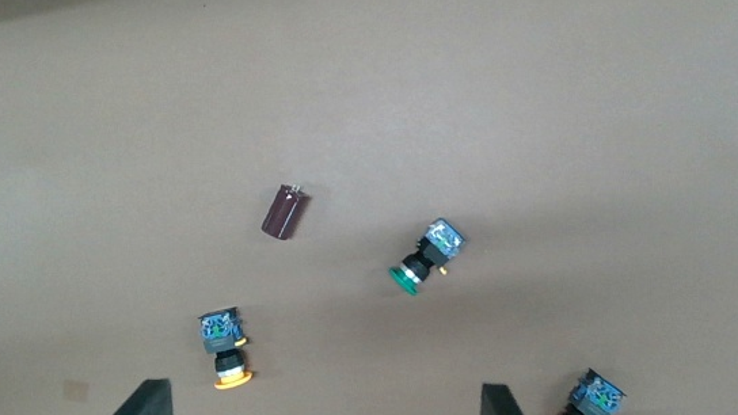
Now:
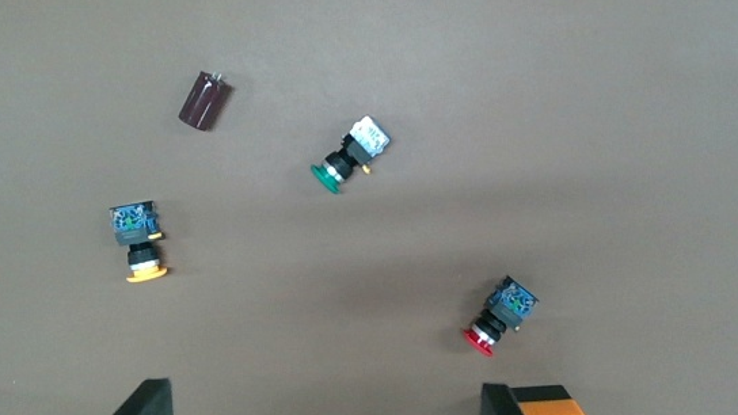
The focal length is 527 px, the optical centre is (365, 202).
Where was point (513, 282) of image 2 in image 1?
[597, 376]
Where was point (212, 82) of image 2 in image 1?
[292, 194]
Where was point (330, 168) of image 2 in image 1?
[407, 271]
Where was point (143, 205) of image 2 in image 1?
[228, 312]
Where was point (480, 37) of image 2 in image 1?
[546, 137]
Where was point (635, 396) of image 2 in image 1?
out of view
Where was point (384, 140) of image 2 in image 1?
[459, 241]
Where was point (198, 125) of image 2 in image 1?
[280, 235]
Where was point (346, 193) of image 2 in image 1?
[424, 292]
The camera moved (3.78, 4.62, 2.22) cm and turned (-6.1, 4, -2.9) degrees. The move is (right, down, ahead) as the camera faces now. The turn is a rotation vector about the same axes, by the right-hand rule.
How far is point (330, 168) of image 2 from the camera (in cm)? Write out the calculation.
Match in image 1: (407, 271)
Lens distortion: small
With the camera's turn undone = (407, 271) rotated by (6.1, -4, 2.9) degrees = (368, 215)
Parallax in y = 215 - 168 = 47 px
Pixels from centre = 215 - 202 = 13 px
Depth = (focal length * move down - pixels from centre * move ahead) / parallax = (527 * 4.62 - 13 * 2.22) / 47 = (2434.74 - 28.86) / 47 = 2405.88 / 47 = 51.2 cm
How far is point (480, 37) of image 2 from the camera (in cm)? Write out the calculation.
Match in image 1: (546, 137)
Lens distortion: small
With the camera's turn undone = (546, 137) rotated by (6.1, -4, 2.9) degrees = (513, 89)
Parallax in y = 89 - 37 = 52 px
Pixels from centre = 89 - 202 = -113 px
Depth = (focal length * move down - pixels from centre * move ahead) / parallax = (527 * 4.62 - (-113) * 2.22) / 52 = (2434.74 - (-250.86)) / 52 = 2685.6 / 52 = 51.6 cm
